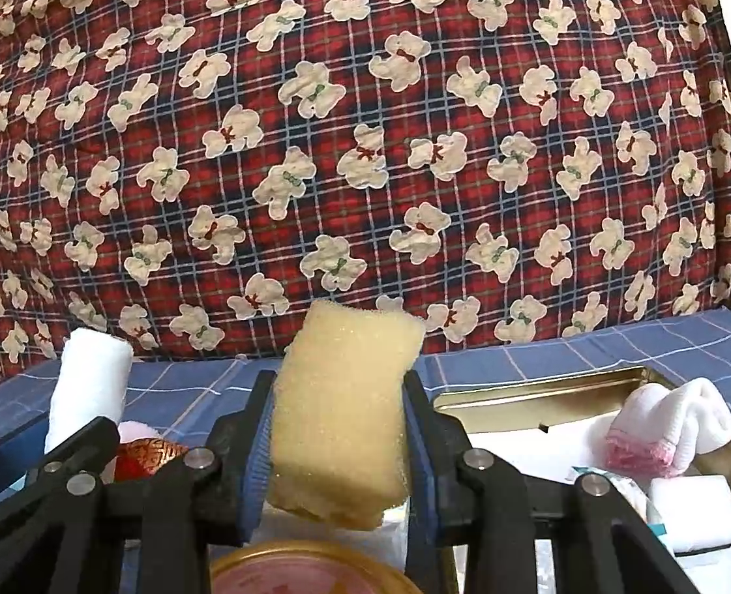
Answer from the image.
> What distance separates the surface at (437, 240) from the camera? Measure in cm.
roughly 47.0cm
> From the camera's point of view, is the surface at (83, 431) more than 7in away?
no
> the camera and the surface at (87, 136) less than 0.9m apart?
yes
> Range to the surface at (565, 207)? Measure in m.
roughly 0.472m
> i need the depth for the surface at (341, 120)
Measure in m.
roughly 0.422m
